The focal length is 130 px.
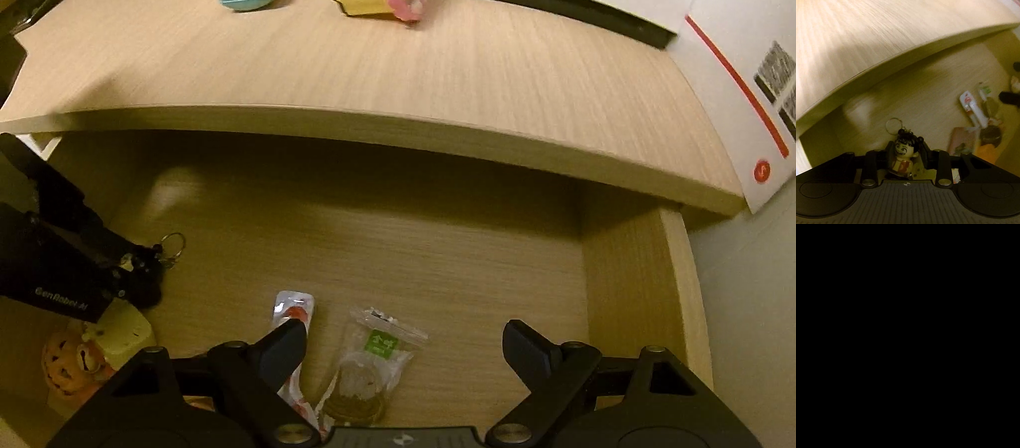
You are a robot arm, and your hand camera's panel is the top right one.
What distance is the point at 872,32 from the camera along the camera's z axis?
72 millimetres

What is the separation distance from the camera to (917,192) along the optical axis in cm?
5.5

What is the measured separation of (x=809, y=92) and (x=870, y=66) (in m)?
0.037

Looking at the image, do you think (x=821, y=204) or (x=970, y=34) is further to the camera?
(x=970, y=34)

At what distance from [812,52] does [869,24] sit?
0.043m

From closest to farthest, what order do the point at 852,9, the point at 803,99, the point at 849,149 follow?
the point at 803,99
the point at 852,9
the point at 849,149

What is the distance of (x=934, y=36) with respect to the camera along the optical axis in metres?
0.078

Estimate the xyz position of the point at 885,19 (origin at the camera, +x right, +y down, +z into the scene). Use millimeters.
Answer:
(-16, -67, 78)

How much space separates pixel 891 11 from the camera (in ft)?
0.266

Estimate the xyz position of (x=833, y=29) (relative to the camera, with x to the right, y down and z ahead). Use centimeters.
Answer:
(-5.4, -6.0, 7.1)

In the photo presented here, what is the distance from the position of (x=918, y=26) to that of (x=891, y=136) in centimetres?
11.5

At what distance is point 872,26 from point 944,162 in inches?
4.14

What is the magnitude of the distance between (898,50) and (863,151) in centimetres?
11.4

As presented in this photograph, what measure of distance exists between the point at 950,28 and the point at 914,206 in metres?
0.114

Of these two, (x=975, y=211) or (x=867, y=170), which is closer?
(x=975, y=211)

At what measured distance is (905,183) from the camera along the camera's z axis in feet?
0.203

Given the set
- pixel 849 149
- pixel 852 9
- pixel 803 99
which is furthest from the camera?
pixel 849 149

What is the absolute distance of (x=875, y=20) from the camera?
0.076m

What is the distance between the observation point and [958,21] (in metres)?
0.089

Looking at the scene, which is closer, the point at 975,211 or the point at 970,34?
the point at 975,211

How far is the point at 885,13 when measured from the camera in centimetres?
8.0

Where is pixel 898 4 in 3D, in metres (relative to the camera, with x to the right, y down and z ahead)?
(-0.009, -0.092, 0.085)

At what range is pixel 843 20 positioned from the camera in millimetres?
74
